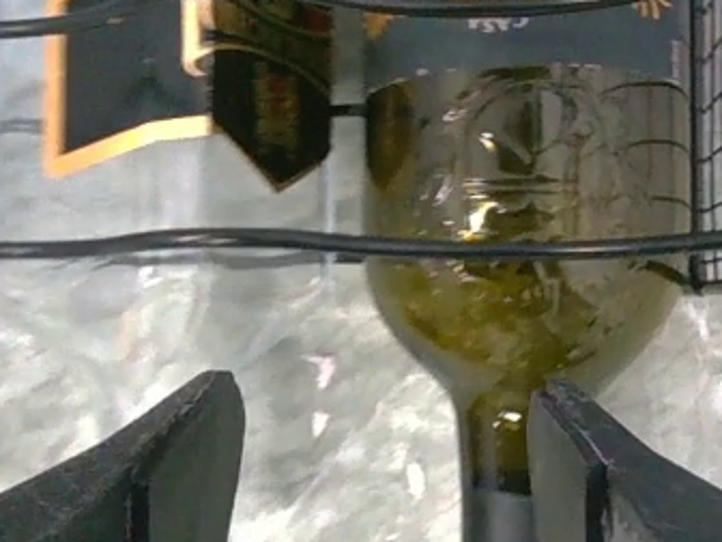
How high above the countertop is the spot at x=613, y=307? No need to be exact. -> 0.07 m
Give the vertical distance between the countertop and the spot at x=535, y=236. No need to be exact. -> 0.08 m
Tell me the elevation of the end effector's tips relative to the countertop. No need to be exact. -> 0.12 m
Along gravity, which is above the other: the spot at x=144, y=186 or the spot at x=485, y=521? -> the spot at x=144, y=186
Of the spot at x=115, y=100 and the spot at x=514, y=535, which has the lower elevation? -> the spot at x=514, y=535
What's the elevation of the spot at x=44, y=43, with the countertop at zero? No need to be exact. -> 0.08 m
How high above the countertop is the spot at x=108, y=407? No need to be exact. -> 0.00 m
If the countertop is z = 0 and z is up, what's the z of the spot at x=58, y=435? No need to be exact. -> 0.00 m
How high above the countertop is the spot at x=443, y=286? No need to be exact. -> 0.07 m
